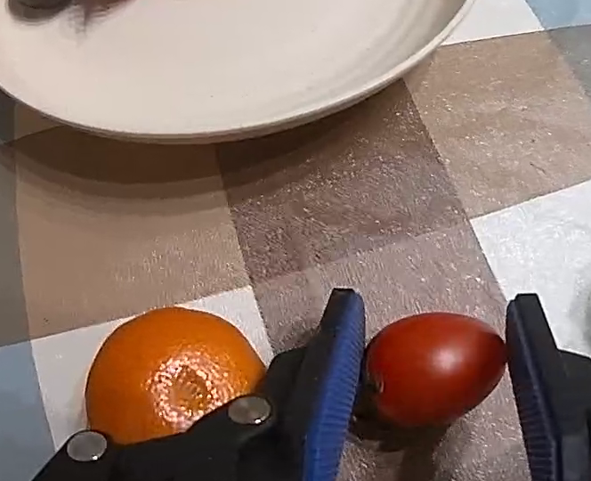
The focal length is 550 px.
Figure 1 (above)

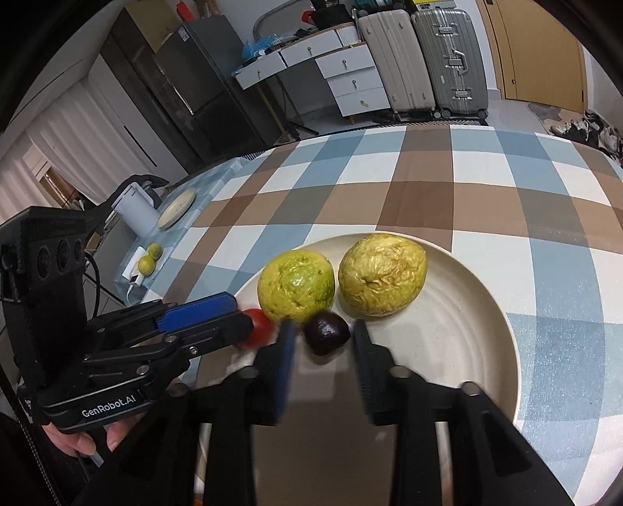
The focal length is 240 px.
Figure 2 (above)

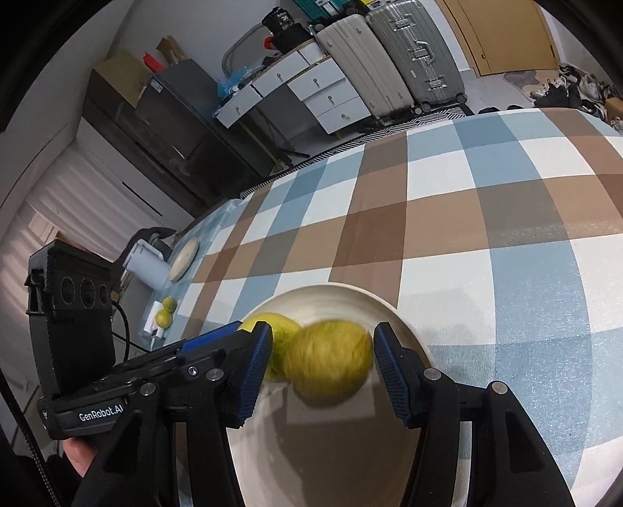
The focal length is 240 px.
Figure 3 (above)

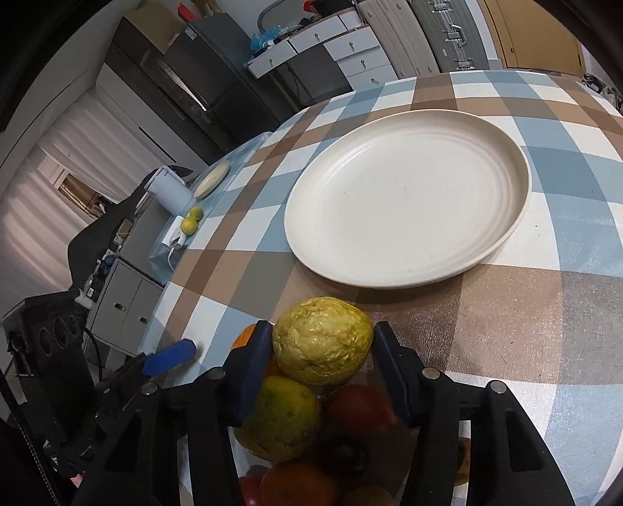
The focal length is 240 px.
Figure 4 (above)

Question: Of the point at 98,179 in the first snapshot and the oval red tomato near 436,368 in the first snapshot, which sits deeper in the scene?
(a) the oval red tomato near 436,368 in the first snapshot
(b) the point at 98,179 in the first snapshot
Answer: b

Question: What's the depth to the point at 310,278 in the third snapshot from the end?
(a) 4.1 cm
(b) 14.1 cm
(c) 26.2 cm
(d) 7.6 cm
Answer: b

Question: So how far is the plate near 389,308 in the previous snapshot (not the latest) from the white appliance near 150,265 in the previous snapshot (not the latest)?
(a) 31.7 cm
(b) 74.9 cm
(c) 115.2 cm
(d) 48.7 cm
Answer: c

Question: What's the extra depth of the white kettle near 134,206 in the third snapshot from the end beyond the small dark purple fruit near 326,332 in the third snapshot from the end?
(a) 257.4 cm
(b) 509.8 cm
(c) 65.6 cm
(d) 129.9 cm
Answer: c

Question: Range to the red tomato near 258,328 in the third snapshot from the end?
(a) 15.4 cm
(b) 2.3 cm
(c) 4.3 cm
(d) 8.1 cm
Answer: a

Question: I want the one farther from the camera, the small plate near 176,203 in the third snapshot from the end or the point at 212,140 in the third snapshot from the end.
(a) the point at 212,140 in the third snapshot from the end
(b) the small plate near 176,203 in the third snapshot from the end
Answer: a

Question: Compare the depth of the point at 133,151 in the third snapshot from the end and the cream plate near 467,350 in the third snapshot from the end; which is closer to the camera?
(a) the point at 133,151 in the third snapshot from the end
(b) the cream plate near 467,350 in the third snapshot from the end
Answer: b

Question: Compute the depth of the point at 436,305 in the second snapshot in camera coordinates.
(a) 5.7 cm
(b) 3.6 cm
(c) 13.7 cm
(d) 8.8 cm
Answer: c

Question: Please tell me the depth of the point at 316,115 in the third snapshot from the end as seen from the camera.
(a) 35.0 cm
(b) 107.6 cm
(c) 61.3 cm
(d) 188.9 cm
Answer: d

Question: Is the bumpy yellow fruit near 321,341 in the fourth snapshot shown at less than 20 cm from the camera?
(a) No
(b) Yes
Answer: b

